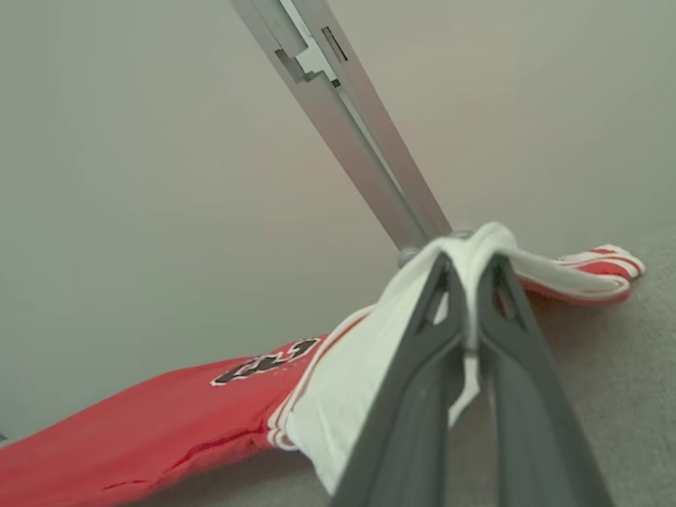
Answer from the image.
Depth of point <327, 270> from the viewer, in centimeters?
It's 63.7 centimeters away.

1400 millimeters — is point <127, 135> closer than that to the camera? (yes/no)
yes

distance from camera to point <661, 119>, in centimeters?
It's about 41.8 centimeters away.

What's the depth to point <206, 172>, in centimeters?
About 58.8 centimeters from the camera.

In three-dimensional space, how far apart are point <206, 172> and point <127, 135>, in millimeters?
Around 90 millimeters, point to point.

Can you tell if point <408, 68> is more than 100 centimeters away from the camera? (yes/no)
no

